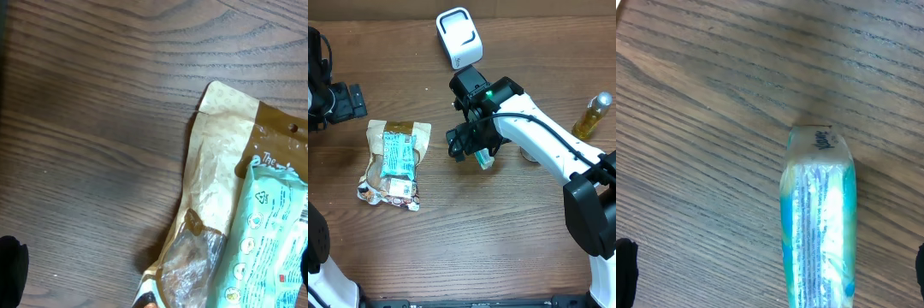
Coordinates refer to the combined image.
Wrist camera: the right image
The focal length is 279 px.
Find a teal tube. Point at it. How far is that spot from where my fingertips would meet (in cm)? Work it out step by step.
Where the fingertips would meet: at (783, 254), depth ≈ 9.5 cm
Teal tube: at (819, 223), depth ≈ 10.4 cm
Forward = object depth - fingertip depth = 10.4 - 9.5 = 0.9 cm
Right of the fingertips ≈ 1.4 cm
Down from the fingertips ≈ -0.8 cm
Straight-line distance = √(forward² + right² + down²) = √(0.9² + 1.4² + (-0.8)²) = 1.8 cm
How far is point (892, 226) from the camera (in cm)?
15.9
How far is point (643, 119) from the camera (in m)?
0.15
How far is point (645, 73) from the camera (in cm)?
14.5
